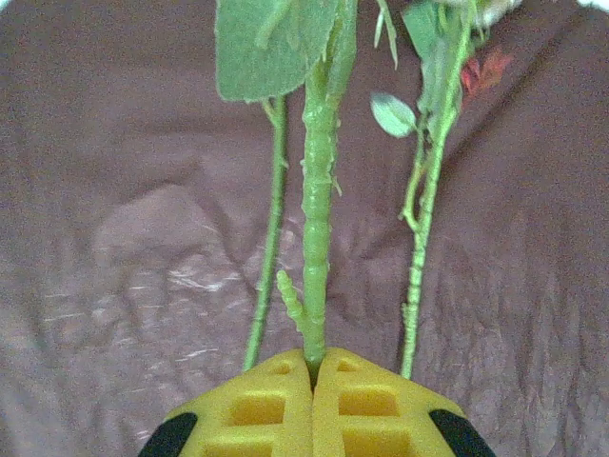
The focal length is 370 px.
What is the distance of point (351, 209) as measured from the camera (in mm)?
208

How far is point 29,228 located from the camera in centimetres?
21.8

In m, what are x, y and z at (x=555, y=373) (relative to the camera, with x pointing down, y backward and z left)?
(0.076, -0.193, -0.130)

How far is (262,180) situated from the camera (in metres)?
0.212

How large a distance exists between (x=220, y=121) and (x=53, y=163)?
0.104m

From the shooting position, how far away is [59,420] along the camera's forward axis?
0.207m

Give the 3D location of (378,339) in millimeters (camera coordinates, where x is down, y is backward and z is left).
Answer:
(60, -202, -39)

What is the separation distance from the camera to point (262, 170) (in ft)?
0.699

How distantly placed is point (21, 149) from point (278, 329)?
0.189m

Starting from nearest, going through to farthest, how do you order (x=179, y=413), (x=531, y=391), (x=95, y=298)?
1. (x=179, y=413)
2. (x=531, y=391)
3. (x=95, y=298)

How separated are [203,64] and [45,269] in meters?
0.153

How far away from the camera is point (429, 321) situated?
0.200 metres

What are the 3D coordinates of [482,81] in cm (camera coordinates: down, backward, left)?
(-8.3, -20.9, -10.0)

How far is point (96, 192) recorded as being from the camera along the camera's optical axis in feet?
0.714

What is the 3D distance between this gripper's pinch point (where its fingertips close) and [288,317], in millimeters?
113

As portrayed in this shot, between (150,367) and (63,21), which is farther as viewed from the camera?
(63,21)

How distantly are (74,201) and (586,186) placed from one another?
0.292m

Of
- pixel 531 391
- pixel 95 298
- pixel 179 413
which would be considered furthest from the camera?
pixel 95 298

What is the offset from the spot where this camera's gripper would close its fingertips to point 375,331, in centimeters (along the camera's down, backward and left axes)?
(2.1, -10.9, -3.6)

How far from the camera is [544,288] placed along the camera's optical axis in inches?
7.73

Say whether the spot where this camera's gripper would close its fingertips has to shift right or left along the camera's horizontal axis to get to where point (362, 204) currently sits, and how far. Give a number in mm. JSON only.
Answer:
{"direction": "right", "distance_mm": 29}

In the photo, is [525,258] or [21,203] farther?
[21,203]

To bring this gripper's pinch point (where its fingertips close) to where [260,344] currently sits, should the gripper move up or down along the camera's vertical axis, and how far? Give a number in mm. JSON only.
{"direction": "down", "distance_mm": 28}

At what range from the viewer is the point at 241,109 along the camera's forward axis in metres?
0.216

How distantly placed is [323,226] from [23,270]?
220 mm

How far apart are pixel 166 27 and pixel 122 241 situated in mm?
132
